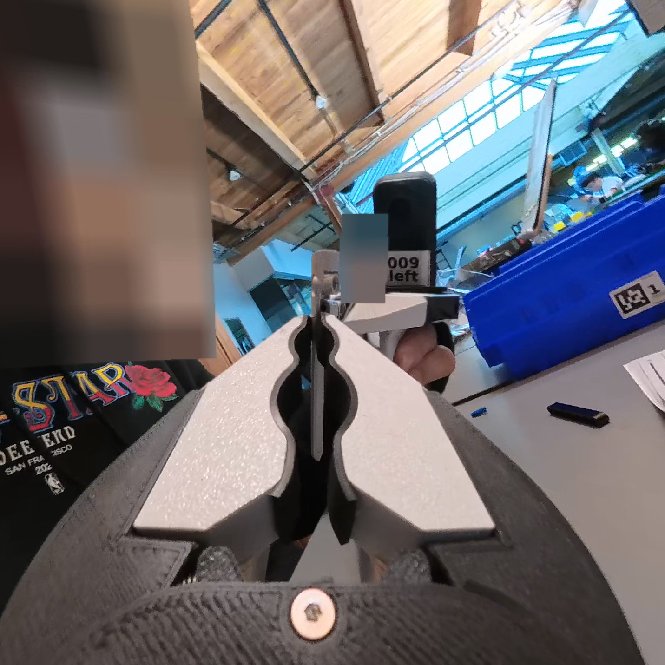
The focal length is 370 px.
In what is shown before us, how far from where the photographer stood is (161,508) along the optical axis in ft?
0.21

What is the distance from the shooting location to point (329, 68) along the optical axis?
412.5 centimetres

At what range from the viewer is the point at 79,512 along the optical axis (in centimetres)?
6.2

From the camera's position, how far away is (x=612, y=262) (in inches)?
14.71

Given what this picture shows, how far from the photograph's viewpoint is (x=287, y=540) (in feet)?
1.13

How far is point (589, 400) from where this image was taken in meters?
0.29

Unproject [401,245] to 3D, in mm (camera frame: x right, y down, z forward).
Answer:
(51, -64, 292)

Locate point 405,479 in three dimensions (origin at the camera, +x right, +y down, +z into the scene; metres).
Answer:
(0.014, 0.029, 0.071)

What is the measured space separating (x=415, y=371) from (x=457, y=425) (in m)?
0.17

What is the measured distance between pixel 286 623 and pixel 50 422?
296 millimetres

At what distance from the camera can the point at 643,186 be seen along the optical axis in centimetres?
297.8

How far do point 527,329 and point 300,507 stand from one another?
0.30 meters

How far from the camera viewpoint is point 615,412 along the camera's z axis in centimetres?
25.7

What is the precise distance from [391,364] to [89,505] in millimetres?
77

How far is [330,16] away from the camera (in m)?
3.53

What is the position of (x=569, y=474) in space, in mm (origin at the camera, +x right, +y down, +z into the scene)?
(136, 84, 220)
